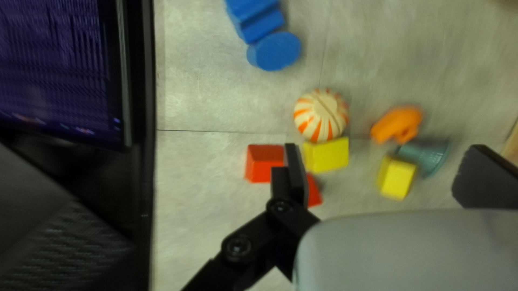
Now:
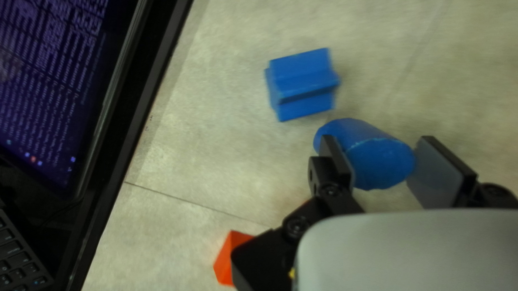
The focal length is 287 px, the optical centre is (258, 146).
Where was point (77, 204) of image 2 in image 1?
[130, 157]
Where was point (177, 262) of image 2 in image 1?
[217, 181]
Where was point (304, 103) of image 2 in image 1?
[261, 20]
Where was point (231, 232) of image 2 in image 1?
[249, 146]
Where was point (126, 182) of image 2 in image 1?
[158, 129]
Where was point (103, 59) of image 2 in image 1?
[109, 40]
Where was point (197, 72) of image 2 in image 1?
[177, 28]
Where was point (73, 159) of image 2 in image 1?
[117, 120]
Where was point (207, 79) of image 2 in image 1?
[185, 31]
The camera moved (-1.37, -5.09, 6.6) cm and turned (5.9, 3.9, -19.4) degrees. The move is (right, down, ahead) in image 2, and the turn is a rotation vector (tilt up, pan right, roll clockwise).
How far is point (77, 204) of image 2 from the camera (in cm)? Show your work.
In image 1: (130, 157)
Lens distortion: small
Without the rotation = (130, 157) rotated by (-5.9, -3.9, 19.4) degrees = (105, 139)
Disparity in y = 139 − 204 = -65 px
Pixels from centre = 139 − 146 = -7 px
Depth = (focal length × move down − pixels from centre × move ahead) / disparity = (287 × (-5.09) − (-7) × 6.6) / (-65) = (-1460.83 − (-46.2)) / (-65) = -1414.63 / (-65) = 21.8 cm
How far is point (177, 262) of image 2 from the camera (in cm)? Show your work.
In image 1: (217, 181)
Lens distortion: small
Without the rotation = (217, 181) rotated by (-5.9, -3.9, 19.4) degrees = (182, 192)
Disparity in y = 192 − 262 = -70 px
Pixels from centre = 192 − 146 = 46 px
Depth = (focal length × move down − pixels from centre × move ahead) / disparity = (287 × (-5.09) − 46 × 6.6) / (-70) = (-1460.83 − 303.6) / (-70) = -1764.43 / (-70) = 25.2 cm
